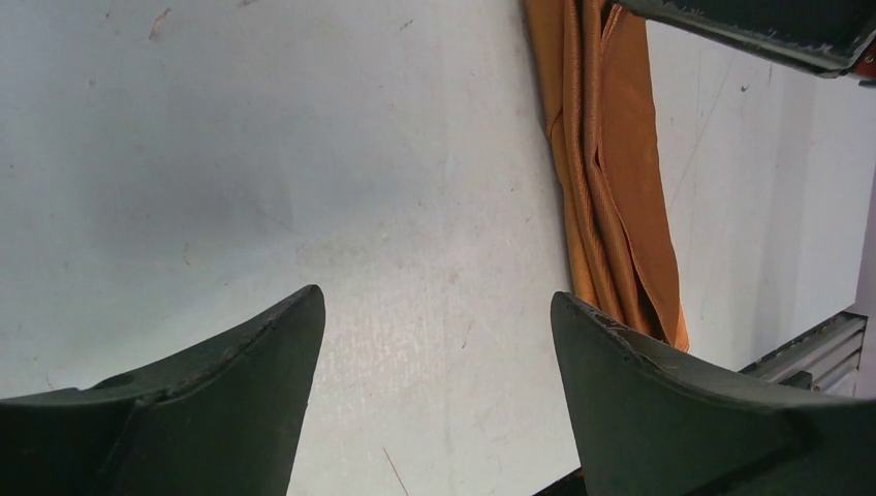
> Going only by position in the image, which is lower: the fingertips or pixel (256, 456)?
pixel (256, 456)
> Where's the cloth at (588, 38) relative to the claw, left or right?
right
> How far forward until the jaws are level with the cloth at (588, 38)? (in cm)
12.8
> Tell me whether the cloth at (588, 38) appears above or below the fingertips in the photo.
above
